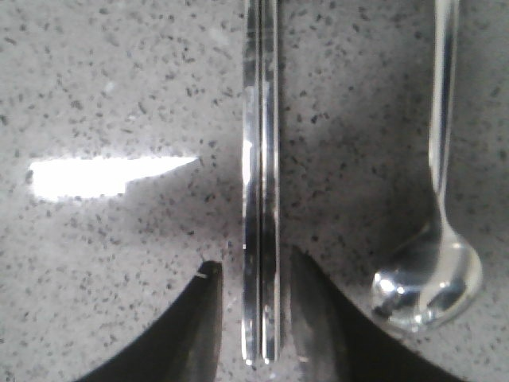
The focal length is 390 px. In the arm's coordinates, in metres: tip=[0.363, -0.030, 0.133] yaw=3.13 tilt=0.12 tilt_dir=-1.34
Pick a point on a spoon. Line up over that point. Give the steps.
Spoon: at (432, 278)
Going straight down, the gripper lands at: (263, 257)
Gap right in the image ≈ 0.059 m
Gap up in the image ≈ -0.009 m
Image right, in the arm's axes = (cos(yaw), sin(yaw)) = (cos(3.13), sin(3.13)) = (-1.000, 0.012)
Image up, in the arm's axes = (-sin(yaw), cos(yaw)) = (-0.012, -1.000)
Move = gap right * image right + gap up * image up = 0.059 * (-1.000, 0.012) + (-0.009) * (-0.012, -1.000) = (-0.059, 0.010) m
New position = tip + move = (0.363, -0.030) + (-0.059, 0.010) = (0.304, -0.020) m
Length of the move = sqrt((-0.059)^2 + 0.010^2) = 0.060 m
Lined up to begin with (within 0.02 m)? 0.060 >= 0.02, so no
